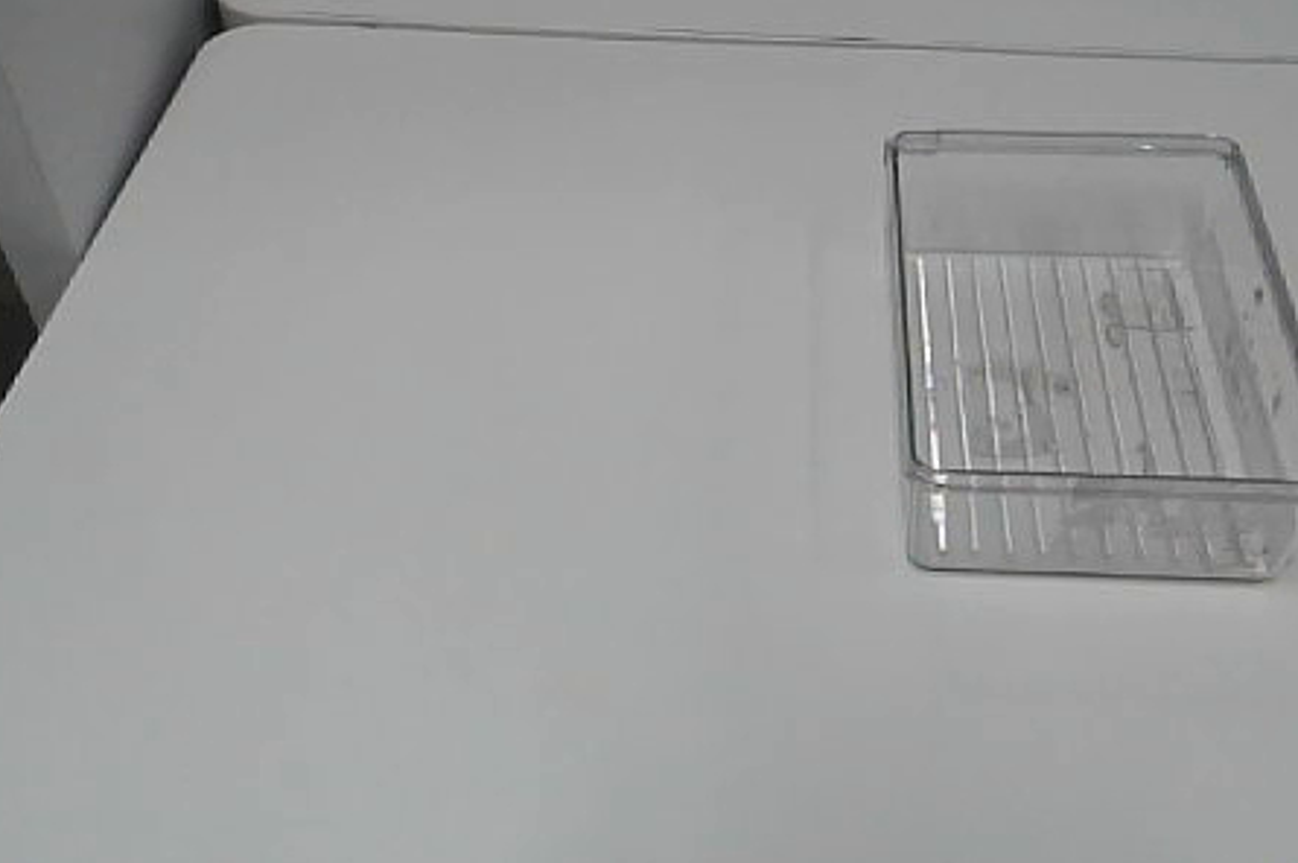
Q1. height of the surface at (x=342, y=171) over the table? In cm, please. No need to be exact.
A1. 0 centimetres

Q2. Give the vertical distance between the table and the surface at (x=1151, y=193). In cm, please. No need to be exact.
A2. 3 centimetres

